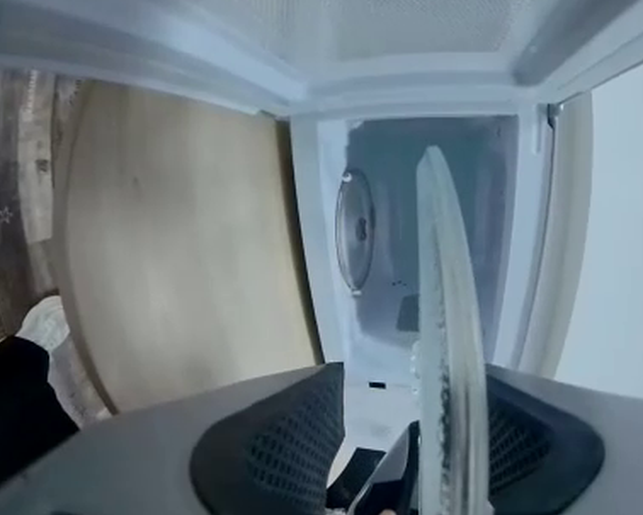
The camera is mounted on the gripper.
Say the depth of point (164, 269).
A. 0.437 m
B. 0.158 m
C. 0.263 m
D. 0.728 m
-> B
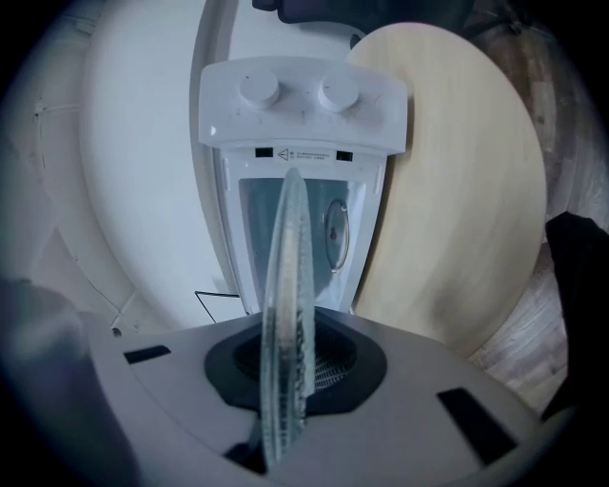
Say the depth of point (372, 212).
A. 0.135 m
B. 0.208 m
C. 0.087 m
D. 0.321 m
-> B
